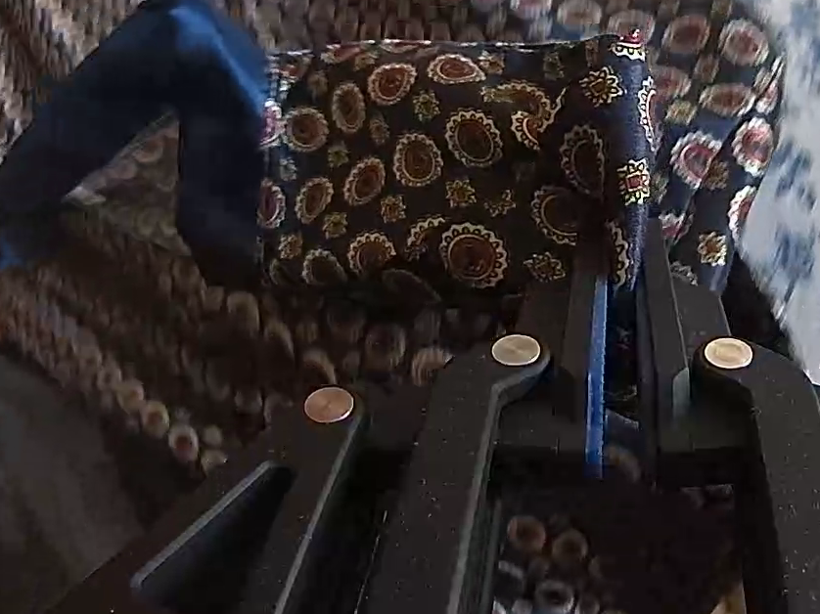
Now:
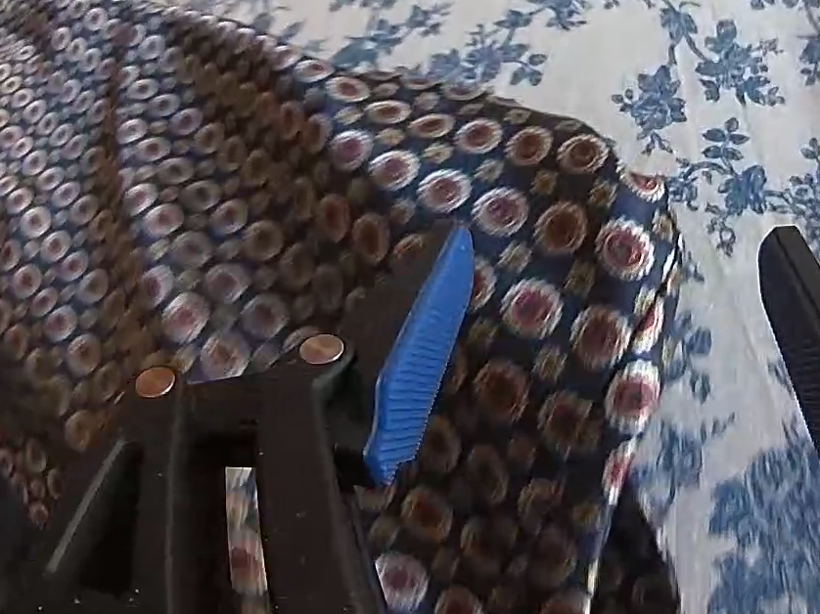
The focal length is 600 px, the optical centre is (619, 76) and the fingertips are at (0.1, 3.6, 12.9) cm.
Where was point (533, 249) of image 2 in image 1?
[662, 50]
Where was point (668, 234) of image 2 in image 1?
[776, 45]
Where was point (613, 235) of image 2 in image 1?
[733, 34]
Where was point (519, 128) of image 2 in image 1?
out of view
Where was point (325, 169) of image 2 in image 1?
[464, 12]
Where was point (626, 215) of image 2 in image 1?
[744, 19]
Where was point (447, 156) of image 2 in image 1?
out of view
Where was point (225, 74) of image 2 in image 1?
out of view
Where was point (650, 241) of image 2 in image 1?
[764, 39]
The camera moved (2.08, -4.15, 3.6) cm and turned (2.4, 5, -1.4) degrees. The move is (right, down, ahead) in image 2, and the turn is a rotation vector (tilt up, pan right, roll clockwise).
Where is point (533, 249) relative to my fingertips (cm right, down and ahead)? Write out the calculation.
In image 1: (662, 50)
Lens distortion: small
With the camera's turn undone = (662, 50) rotated by (-2.4, -5, 1.4) degrees = (610, 76)
Shift in y = 76 − 249 = -173 px
Pixels from centre = 76 − 76 = 0 px
Depth = (focal length × move down − pixels from centre × move ahead) ÷ shift = (600 × (-4.15) − 0 × 3.6) ÷ (-173) = (-2490 − 0) ÷ (-173) = -2490 ÷ (-173) = 14.4 cm
Right of the camera ≈ -2.1 cm
Down from the camera ≈ 4.3 cm
Offset = (right, down, depth) − fingertips = (-2.1, 4.3, 14.4) − (0.1, 3.6, 12.9) = (-2.2, 0.7, 1.5) cm
Between the fingers? maybe
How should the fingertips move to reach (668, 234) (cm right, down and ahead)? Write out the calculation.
In image 1: (776, 45)
Lens distortion: small
With the camera's turn undone = (776, 45) rotated by (-2.4, -5, 1.4) degrees = (721, 74)
Shift in y = 74 − 234 = -160 px
Pixels from centre = 74 − 76 = -2 px
Depth = (focal length × move down − pixels from centre × move ahead) ÷ shift = (600 × (-4.15) − (-2) × 3.6) ÷ (-160) = (-2490 − (-7.2)) ÷ (-160) = -2482.8 ÷ (-160) = 15.5 cm
Right of the camera = (x − centre x) × depth ÷ focal length = (668 − 619) × 15.5 ÷ 600 = 1.3 cm
Down from the camera = (y − centre y) × depth ÷ focal length = (234 − 76) × 15.5 ÷ 600 = 4.1 cm
Offset = (right, down, depth) − fingertips = (1.3, 4.1, 15.5) − (0.1, 3.6, 12.9) = (1.2, 0.5, 2.6) cm
Between the fingers? no
